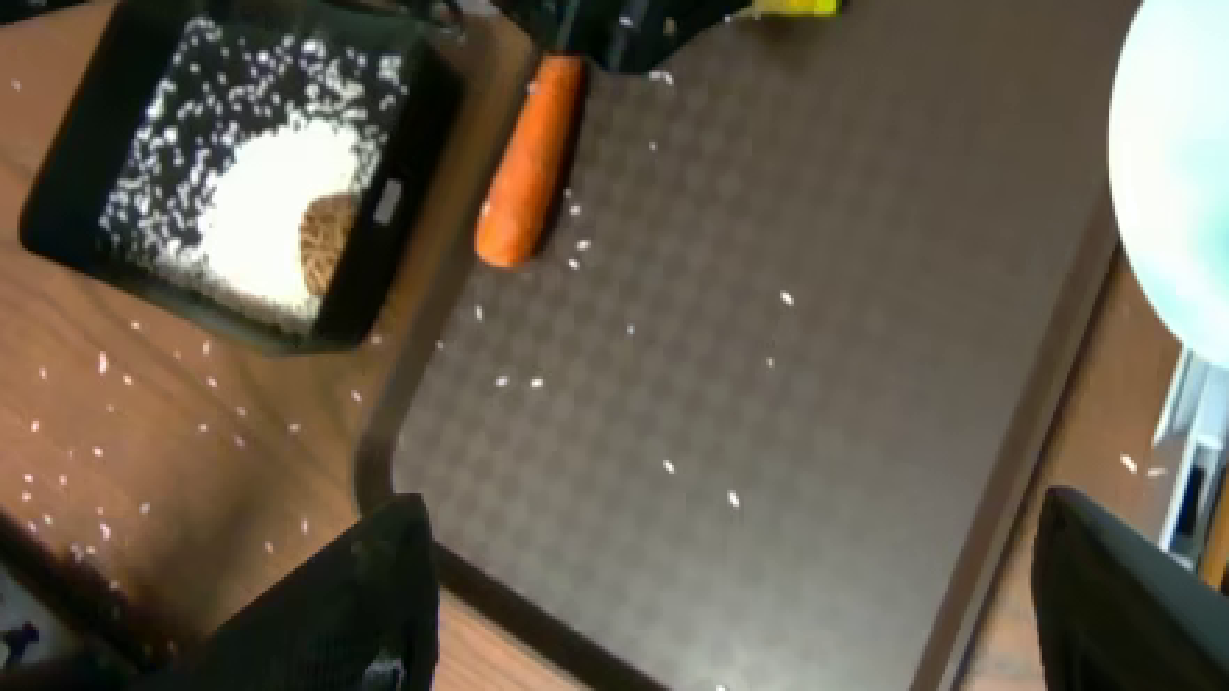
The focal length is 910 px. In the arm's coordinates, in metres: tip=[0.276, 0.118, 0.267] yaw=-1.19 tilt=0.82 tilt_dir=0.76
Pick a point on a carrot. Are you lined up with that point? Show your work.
Carrot: pixel (514, 213)
Spot straight below the gripper: (1014, 542)
Error right in the picture ~ -0.216 m
Error up in the picture ~ 0.146 m
Picture right, in the arm's axes = (cos(yaw), sin(yaw)) = (cos(-1.19), sin(-1.19)) = (0.372, -0.928)
Picture up, in the arm's axes = (-sin(yaw), cos(yaw)) = (0.928, 0.372)
Move = error right * picture right + error up * picture up = -0.216 * (0.372, -0.928) + 0.146 * (0.928, 0.372) = (0.055, 0.255) m
Goal = tip + move = (0.276, 0.118) + (0.055, 0.255) = (0.331, 0.373) m
Distance to move = sqrt(0.055**2 + 0.255**2) = 0.261 m
Lined up (within 0.02 m)? 0.261 >= 0.02, so no
